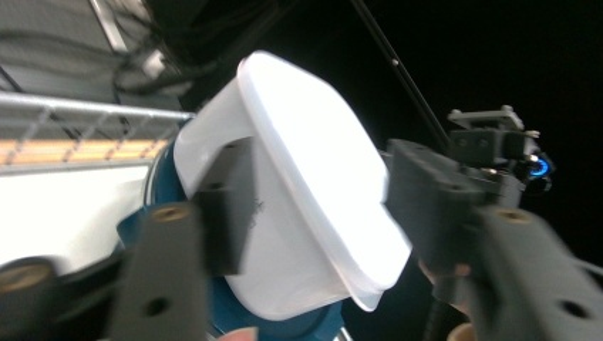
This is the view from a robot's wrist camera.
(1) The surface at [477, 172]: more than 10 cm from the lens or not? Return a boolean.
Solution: true
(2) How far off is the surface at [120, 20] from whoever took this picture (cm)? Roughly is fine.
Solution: 154 cm
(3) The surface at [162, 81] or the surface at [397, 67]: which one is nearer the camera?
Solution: the surface at [397, 67]
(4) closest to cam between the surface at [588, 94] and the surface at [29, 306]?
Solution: the surface at [29, 306]
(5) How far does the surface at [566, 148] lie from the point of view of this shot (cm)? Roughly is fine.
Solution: 103 cm
